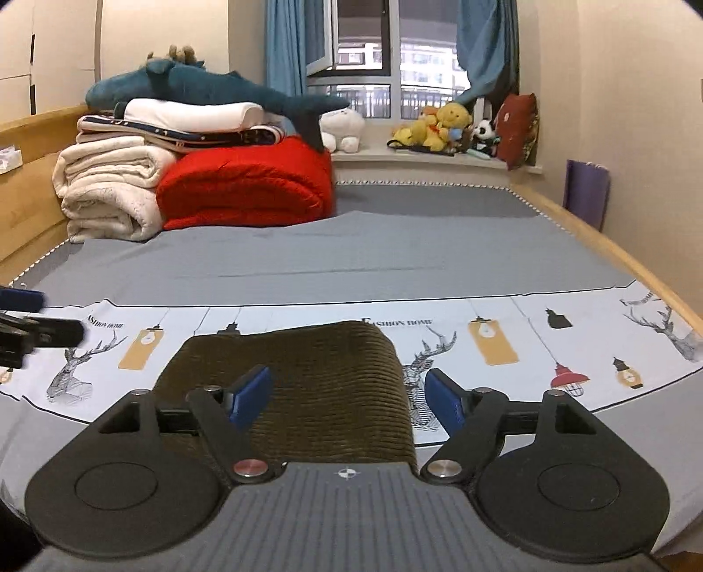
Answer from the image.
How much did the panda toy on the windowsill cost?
Can't tell from the photo.
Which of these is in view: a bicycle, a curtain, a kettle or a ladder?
Curtain
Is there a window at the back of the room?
Yes
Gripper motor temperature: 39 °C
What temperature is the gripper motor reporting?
The gripper motor is reporting 39 °C.
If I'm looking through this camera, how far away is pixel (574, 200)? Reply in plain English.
1.163 m from the camera.
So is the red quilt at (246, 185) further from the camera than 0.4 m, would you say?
Yep.
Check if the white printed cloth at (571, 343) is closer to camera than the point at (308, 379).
Nope.
